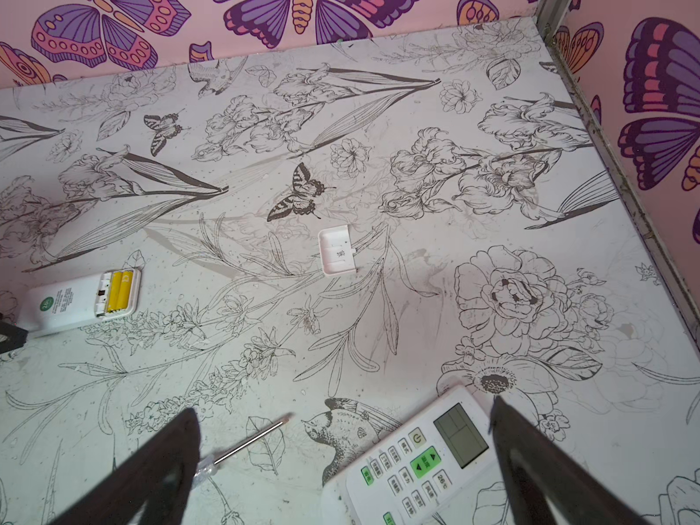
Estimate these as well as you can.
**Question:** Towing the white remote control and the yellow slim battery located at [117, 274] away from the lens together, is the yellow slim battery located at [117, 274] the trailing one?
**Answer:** No

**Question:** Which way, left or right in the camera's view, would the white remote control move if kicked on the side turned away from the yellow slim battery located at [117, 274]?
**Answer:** Left

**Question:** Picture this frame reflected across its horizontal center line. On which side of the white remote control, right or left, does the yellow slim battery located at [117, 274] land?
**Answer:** Left

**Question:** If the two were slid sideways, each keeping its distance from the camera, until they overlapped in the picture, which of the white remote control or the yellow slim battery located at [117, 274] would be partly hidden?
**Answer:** The yellow slim battery

